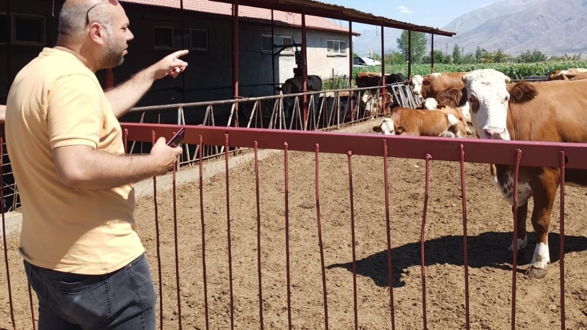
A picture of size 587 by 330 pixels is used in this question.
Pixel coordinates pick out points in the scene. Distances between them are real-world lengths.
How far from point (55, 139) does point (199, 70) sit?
16.6 metres

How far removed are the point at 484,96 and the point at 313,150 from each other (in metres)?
3.23

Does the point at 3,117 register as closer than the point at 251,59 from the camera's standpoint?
Yes

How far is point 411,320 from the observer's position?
3.85m

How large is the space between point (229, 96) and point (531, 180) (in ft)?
51.2

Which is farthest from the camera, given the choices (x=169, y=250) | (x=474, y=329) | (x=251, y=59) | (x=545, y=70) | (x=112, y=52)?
(x=545, y=70)

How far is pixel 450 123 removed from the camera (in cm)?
1140

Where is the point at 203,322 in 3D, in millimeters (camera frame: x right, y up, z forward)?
(-628, -1104, 3885)

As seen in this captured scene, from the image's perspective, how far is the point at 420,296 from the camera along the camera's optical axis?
13.9ft

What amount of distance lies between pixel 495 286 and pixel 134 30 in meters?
12.8

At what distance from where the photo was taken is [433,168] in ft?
28.5

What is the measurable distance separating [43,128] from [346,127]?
12768 mm

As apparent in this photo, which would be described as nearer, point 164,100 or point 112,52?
point 112,52

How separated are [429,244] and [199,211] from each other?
2.77 m

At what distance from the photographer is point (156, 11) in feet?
50.0

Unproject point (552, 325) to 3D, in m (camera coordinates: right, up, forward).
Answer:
(1.75, -1.09, 3.76)

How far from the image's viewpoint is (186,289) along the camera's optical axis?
4418mm

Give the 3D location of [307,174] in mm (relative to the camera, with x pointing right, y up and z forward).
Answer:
(225, -154, 8633)

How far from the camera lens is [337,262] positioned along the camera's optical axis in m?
4.96

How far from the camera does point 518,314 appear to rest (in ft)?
12.8

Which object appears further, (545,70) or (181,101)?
(545,70)

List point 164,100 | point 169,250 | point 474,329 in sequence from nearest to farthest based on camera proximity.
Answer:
point 474,329, point 169,250, point 164,100

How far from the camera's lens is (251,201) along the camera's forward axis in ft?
23.1
